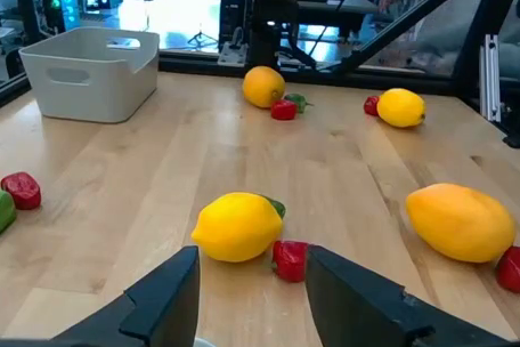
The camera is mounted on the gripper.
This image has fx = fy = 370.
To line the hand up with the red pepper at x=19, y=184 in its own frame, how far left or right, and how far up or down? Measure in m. You'd move 0.186 m left and 0.037 m down.
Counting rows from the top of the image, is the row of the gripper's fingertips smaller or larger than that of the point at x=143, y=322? The row number is smaller for the gripper's fingertips.
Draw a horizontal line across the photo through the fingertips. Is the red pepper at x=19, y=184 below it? No.
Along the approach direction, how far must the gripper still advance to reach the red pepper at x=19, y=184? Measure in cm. 21.1 cm more.
